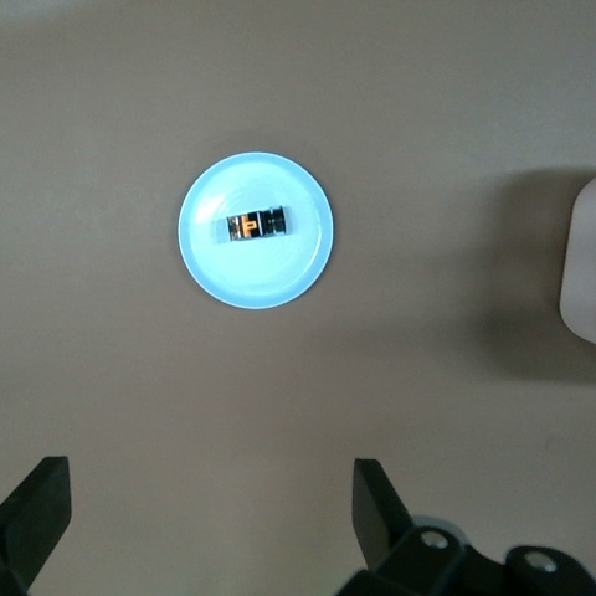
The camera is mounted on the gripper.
Edge to edge, the blue plate spans 18.3 cm.
